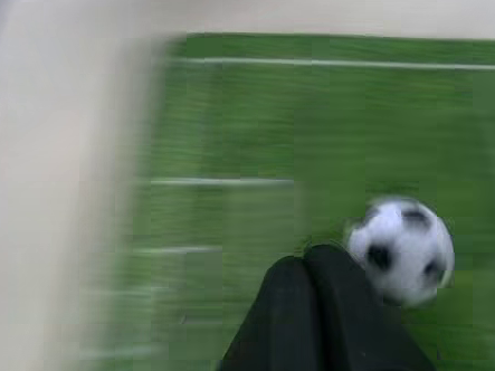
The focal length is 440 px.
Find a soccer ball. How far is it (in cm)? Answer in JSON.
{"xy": [401, 245], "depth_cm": 9.2}
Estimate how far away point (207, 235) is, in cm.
11.7
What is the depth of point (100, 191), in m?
0.125
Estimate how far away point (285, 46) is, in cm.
15.0
